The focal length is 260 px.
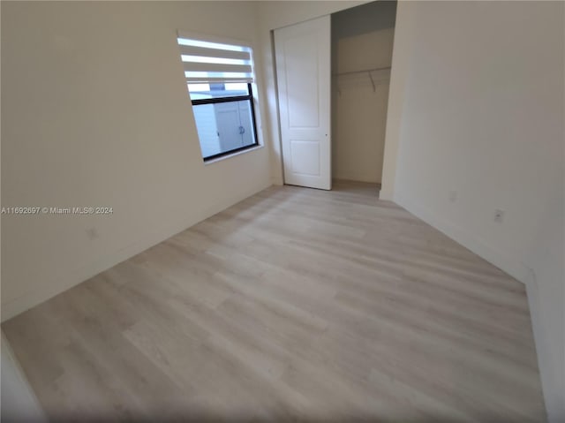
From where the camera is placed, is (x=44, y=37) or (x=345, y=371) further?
(x=44, y=37)

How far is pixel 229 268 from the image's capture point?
229 cm

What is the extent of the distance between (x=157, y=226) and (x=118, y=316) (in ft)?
3.65

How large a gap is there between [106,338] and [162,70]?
2.35 metres

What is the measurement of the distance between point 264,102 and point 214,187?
1.53 metres

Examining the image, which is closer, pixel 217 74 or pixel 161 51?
pixel 161 51

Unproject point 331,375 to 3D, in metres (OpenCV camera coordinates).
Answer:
(0.25, 0.85, 1.35)

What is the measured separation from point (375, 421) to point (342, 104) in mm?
3971

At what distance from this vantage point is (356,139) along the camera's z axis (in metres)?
4.19

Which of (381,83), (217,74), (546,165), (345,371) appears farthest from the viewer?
(381,83)

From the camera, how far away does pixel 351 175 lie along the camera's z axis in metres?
4.43

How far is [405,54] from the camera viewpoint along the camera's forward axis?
275 cm

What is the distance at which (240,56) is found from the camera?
336 cm

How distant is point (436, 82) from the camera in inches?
96.7

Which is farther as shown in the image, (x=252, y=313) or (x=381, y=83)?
(x=381, y=83)

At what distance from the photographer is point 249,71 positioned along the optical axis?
3.55 m

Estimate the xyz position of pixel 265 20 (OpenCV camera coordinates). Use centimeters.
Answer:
(-23, -250, 342)

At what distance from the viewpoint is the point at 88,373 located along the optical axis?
1467 millimetres

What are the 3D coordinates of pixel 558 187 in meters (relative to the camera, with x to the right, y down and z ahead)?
(1.68, -0.14, 1.58)

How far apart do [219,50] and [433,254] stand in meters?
3.17

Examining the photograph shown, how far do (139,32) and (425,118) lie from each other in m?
2.83

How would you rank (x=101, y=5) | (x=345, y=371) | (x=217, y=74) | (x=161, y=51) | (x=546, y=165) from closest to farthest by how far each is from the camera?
(x=345, y=371) < (x=546, y=165) < (x=101, y=5) < (x=161, y=51) < (x=217, y=74)

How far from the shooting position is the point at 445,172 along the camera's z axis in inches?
98.0
